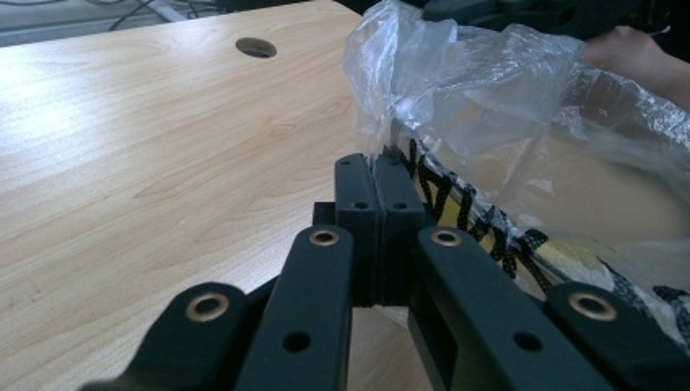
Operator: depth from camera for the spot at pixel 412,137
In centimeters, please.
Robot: 12.2
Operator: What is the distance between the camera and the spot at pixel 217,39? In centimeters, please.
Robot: 41.4
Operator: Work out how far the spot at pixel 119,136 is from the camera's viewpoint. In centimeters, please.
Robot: 27.4
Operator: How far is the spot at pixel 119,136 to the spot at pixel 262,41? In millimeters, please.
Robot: 233
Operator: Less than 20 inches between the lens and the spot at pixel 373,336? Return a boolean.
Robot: true
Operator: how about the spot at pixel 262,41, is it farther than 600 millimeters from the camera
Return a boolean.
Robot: false
